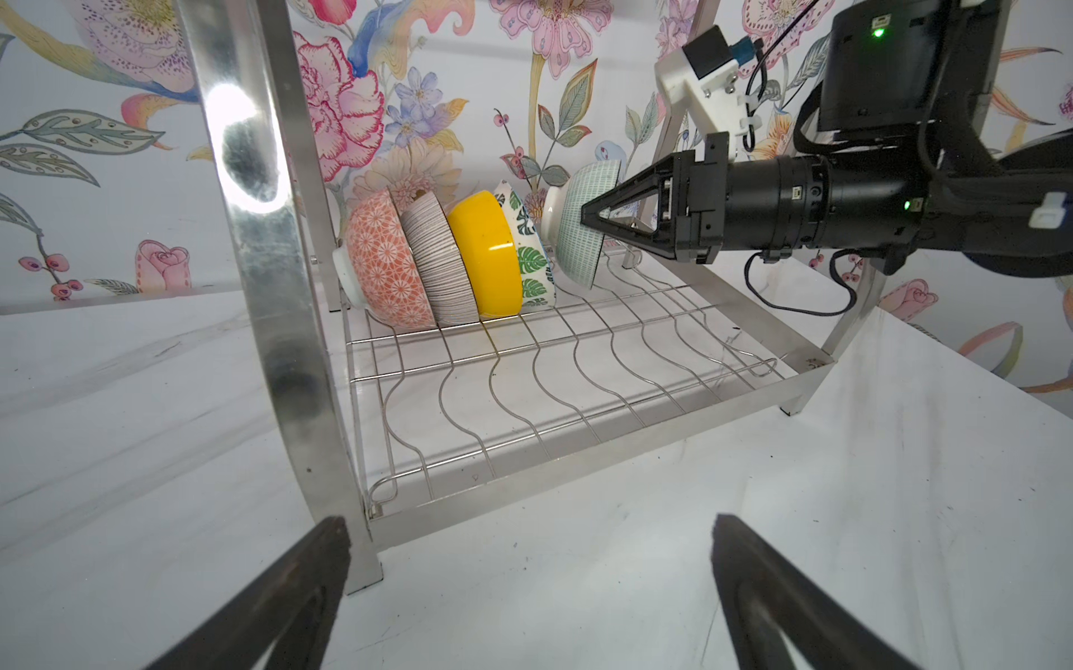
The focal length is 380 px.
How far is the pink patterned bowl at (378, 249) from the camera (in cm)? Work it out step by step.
True size ≈ 4.5 cm
Edges: (356, 276), (412, 256)
Apparent size = √((412 − 356)² + (276 − 256)²) = 59 px
Distance = focal length × true size ÷ apparent size = 380 × 4.5 ÷ 59 = 29.0 cm
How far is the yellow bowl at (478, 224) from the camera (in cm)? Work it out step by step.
True size ≈ 4.2 cm
Edges: (464, 264), (514, 247)
Apparent size = √((514 − 464)² + (264 − 247)²) = 53 px
Distance = focal length × true size ÷ apparent size = 380 × 4.2 ÷ 53 = 30.1 cm
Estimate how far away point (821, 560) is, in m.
0.253
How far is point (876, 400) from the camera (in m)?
0.379
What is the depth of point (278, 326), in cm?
12.9
